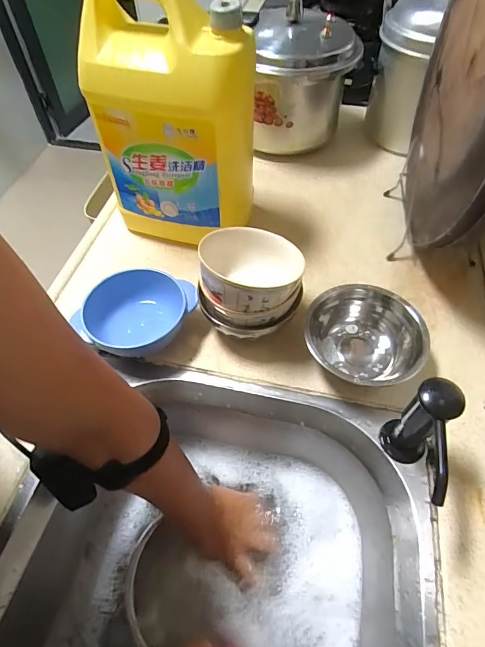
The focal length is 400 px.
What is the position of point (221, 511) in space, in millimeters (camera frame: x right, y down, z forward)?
(-26, 229, 486)

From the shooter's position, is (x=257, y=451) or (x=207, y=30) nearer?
(x=207, y=30)

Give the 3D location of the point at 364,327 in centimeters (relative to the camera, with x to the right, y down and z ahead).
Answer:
(15.0, 0.4, 48.9)

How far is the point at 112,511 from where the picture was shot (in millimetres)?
501

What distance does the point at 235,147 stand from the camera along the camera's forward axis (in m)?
0.514

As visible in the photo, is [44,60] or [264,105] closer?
[264,105]

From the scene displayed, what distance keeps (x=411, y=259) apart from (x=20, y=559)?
0.581 m

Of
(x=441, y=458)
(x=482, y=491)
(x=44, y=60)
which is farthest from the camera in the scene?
(x=44, y=60)

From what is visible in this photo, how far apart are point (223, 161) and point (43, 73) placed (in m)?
2.092

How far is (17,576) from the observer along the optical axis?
1.220 feet

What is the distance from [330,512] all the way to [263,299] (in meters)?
0.286

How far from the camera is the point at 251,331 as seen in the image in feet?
1.446

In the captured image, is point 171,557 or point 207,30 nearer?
point 207,30

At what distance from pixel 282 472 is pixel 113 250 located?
15.57 inches

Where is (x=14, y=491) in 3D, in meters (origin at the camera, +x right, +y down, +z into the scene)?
(-0.227, 0.167, 0.397)

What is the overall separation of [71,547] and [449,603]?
403 mm

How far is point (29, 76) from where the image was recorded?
80.21 inches

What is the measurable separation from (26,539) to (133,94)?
18.49 inches

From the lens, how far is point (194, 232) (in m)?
0.563

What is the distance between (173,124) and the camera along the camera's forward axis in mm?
442

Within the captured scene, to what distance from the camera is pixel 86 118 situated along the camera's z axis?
2090 millimetres

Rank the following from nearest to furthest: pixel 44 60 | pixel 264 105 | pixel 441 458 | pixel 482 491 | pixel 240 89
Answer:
pixel 441 458 < pixel 482 491 < pixel 240 89 < pixel 264 105 < pixel 44 60

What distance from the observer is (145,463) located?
359 mm
